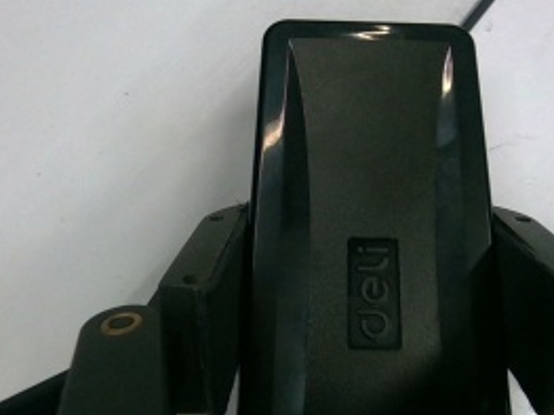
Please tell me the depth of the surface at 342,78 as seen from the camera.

8.9 cm.

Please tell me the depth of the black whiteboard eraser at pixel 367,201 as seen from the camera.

8.2 cm.

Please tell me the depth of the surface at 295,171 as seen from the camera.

8.5 cm.

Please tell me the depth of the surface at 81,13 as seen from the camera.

16.1 cm.

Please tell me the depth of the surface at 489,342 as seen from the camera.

7.3 cm.

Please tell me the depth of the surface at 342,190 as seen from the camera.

8.3 cm.

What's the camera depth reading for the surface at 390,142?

8.4 cm.

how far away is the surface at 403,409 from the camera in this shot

6.9 cm.

